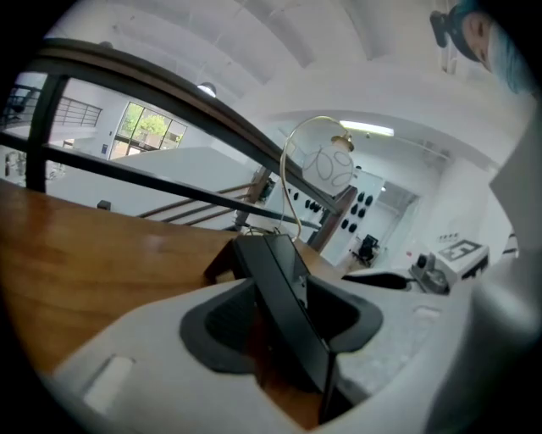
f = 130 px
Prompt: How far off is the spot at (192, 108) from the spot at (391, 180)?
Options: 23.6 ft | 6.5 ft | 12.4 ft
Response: 12.4 ft

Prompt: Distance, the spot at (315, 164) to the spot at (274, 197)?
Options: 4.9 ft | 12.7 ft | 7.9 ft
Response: 12.7 ft

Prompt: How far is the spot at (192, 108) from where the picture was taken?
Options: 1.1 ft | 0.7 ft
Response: 0.7 ft

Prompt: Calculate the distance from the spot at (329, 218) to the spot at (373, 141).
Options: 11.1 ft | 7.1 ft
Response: 11.1 ft

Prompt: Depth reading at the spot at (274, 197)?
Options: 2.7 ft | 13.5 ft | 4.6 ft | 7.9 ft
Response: 13.5 ft

